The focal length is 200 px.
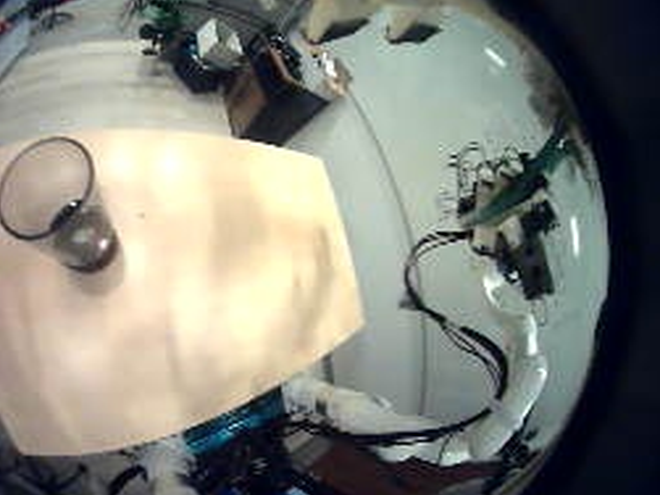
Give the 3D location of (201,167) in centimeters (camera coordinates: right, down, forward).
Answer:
(-32.0, -22.3, 42.0)

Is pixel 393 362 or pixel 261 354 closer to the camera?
pixel 261 354

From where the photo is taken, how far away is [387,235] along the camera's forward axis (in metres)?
1.218

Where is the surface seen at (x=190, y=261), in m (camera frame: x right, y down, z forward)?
(-0.299, 0.030, 0.355)

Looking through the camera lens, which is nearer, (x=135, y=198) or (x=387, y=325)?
(x=135, y=198)

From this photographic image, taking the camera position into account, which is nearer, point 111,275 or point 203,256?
point 111,275

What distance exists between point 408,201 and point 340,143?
0.601 metres

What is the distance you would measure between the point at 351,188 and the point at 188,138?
1.049 meters

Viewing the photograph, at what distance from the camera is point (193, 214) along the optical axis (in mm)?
381

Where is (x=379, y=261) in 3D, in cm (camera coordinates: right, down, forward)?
(31.0, 8.6, 126.1)

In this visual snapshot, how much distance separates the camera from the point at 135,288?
24.8 centimetres

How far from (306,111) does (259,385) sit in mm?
1622

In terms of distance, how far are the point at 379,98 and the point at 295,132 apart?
0.735m

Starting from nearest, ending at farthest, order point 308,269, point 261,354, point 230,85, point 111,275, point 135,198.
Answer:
point 111,275 → point 135,198 → point 261,354 → point 308,269 → point 230,85

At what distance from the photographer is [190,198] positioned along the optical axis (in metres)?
0.383

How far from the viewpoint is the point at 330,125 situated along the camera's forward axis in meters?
1.335

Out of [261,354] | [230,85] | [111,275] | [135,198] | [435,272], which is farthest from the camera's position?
[230,85]

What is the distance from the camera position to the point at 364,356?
4.436 feet

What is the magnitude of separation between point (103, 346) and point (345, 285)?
0.785 meters

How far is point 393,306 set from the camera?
1.227 m

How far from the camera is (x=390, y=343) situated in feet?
4.069

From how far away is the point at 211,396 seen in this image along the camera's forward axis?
31.6cm

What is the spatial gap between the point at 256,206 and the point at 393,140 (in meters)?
0.975
